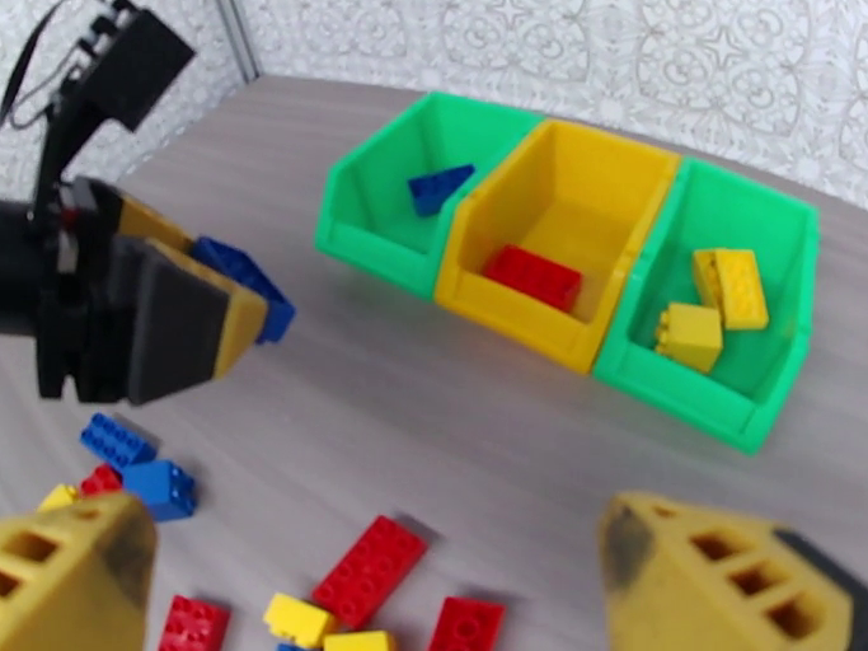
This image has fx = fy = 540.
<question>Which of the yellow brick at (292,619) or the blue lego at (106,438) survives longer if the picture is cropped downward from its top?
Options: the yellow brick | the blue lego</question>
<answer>the yellow brick</answer>
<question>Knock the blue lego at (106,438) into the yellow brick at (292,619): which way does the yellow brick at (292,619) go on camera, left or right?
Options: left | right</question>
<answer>right</answer>
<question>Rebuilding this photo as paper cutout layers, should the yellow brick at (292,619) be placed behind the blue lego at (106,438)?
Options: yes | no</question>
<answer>no</answer>
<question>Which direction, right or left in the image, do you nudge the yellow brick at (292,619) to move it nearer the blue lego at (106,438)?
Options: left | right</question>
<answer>left</answer>
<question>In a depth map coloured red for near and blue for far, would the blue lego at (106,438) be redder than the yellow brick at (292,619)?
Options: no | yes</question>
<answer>no</answer>
